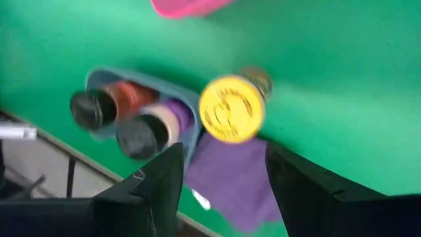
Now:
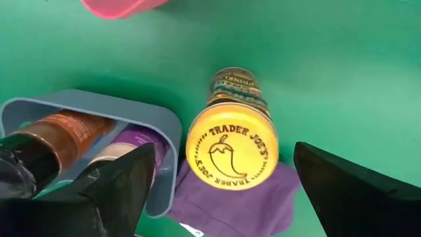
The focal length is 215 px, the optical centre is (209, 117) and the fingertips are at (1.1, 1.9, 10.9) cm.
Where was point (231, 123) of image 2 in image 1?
[232, 88]
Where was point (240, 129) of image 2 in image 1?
[237, 94]
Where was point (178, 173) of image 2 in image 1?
[197, 145]
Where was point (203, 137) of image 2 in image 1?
[211, 96]
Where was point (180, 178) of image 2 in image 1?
[198, 150]
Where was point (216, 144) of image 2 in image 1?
[219, 102]
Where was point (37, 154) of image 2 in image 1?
[107, 102]
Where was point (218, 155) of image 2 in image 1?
[219, 110]
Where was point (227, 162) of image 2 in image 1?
[225, 117]
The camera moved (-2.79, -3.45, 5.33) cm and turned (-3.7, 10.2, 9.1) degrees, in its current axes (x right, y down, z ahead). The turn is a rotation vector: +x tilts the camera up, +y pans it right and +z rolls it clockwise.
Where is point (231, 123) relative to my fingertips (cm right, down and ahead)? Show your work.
In image 1: (232, 88)
Lens distortion: small
Without the rotation = (232, 88) rotated by (3.7, -10.2, -9.1) degrees = (188, 74)
Shift in y = 74 − 123 = -49 px
Pixels from centre = 74 − 117 = -43 px
Depth = (focal length × move down − pixels from centre × move ahead) / shift = (215 × (-3.45) − (-43) × 5.33) / (-49) = (-741.75 − (-229.19)) / (-49) = -512.56 / (-49) = 10.5 cm
Right of the camera = (x − centre x) × depth / focal length = (231 − 209) × 10.5 / 215 = 1.1 cm
Down from the camera = (y − centre y) × depth / focal length = (123 − 117) × 10.5 / 215 = 0.3 cm
Offset = (right, down, depth) − fingertips = (1.1, 0.3, 10.5) − (1.1, 1.9, 10.9) = (0.0, -1.6, -0.4) cm
Is that point where the fingertips would close? maybe
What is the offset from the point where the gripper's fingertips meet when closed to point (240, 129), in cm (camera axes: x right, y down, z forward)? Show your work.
In image 1: (237, 94)
Lens distortion: small
Without the rotation = (237, 94) rotated by (3.7, -10.2, -9.1) degrees = (194, 79)
Shift in y = 79 − 129 = -50 px
Pixels from centre = 79 − 117 = -38 px
Depth = (focal length × move down − pixels from centre × move ahead) / shift = (215 × (-3.45) − (-38) × 5.33) / (-50) = (-741.75 − (-202.54)) / (-50) = -539.21 / (-50) = 10.8 cm
Right of the camera = (x − centre x) × depth / focal length = (240 − 209) × 10.8 / 215 = 1.6 cm
Down from the camera = (y − centre y) × depth / focal length = (129 − 117) × 10.8 / 215 = 0.6 cm
Offset = (right, down, depth) − fingertips = (1.6, 0.6, 10.8) − (1.1, 1.9, 10.9) = (0.5, -1.3, -0.1) cm
Is that point where the fingertips would close? maybe
